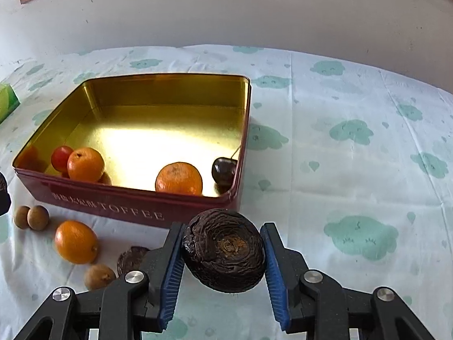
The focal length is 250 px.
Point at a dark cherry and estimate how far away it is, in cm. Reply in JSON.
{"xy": [223, 169], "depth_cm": 22.0}
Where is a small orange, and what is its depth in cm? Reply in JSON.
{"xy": [180, 178], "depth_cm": 20.0}
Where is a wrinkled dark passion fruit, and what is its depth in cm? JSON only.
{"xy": [223, 250], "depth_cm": 9.8}
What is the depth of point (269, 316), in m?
0.151
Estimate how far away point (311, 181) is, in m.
0.233
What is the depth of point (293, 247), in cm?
18.7
